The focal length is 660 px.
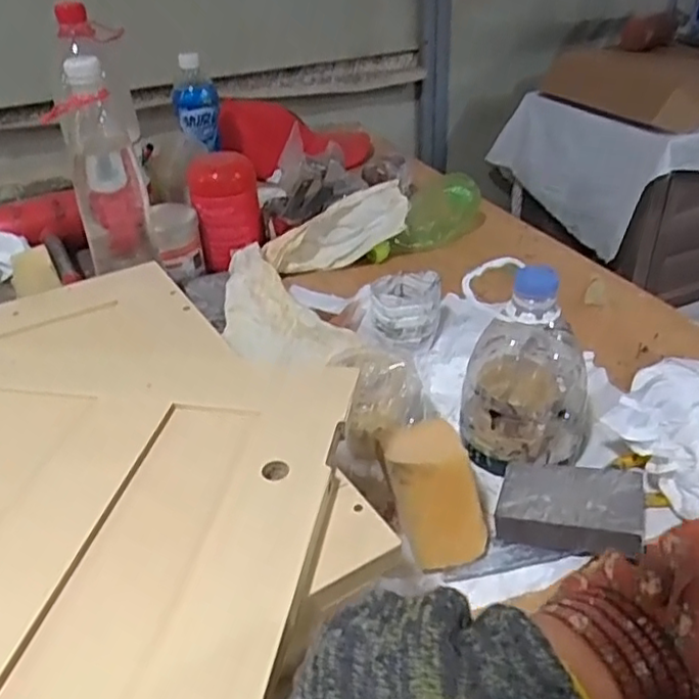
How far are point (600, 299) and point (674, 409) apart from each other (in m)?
0.264

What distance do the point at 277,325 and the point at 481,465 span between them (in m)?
0.284

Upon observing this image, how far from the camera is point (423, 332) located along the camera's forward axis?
0.682 metres

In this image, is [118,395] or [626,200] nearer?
[118,395]

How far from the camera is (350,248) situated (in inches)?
33.69

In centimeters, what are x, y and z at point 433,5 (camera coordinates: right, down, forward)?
(22.5, -91.7, 176.5)

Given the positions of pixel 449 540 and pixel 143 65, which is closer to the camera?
pixel 449 540

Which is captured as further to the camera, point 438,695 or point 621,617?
point 621,617

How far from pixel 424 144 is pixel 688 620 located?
1.571 m

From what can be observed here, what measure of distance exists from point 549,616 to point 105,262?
0.592m

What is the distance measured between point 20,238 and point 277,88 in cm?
71.2

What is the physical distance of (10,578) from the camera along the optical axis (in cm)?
31.4

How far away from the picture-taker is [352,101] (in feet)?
4.297

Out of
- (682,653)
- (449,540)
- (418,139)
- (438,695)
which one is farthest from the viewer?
(418,139)

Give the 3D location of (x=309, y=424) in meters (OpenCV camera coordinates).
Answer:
(-0.024, 0.044, 0.386)

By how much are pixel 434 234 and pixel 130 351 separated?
56.0 cm

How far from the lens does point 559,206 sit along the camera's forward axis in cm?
144.5

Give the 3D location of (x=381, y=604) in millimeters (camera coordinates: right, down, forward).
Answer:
(12, 92, 240)

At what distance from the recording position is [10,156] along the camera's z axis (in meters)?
1.187

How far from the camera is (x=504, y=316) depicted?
50.5cm

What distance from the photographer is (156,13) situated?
1251 mm

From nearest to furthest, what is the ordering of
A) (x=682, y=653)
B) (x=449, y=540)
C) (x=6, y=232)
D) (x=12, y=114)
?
(x=682, y=653) < (x=449, y=540) < (x=6, y=232) < (x=12, y=114)

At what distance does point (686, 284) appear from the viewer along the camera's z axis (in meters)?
1.429
